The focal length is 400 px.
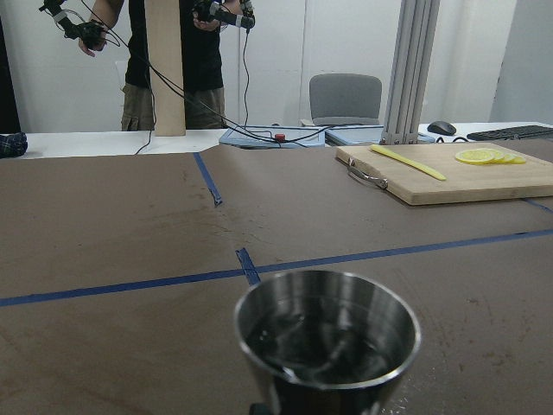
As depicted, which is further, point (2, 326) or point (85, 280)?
point (85, 280)

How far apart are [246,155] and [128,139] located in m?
0.65

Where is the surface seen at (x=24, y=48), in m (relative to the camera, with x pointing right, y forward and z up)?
(-1.318, 2.087, 0.841)

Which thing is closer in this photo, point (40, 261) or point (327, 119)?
point (40, 261)

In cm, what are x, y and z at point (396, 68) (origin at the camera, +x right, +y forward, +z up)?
(21.5, 72.6, 25.5)

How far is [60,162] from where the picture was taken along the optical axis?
0.63 meters

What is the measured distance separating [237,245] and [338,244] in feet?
0.33

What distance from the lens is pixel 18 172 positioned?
57.0 cm

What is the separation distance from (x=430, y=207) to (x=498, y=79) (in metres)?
2.27

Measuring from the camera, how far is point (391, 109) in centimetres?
75.1

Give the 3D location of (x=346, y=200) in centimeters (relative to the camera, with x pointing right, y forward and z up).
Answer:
(8.8, 51.3, 1.2)

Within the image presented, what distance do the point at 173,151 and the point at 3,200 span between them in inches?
25.17

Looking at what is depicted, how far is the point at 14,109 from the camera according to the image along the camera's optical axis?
2.09 meters

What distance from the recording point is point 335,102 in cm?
236.8

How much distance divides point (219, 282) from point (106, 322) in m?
0.09

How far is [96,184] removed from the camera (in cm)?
53.6

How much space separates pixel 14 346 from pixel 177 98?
107.0 cm

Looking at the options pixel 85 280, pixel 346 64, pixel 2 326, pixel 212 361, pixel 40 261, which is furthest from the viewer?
pixel 346 64

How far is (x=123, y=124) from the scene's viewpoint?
5.232 ft

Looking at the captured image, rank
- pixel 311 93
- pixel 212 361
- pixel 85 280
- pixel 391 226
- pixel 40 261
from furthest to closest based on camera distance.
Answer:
pixel 311 93 > pixel 391 226 > pixel 40 261 > pixel 85 280 > pixel 212 361

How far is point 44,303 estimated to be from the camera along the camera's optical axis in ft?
0.97

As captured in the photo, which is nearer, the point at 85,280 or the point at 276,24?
the point at 85,280

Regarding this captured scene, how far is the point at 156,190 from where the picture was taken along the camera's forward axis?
1.715 ft
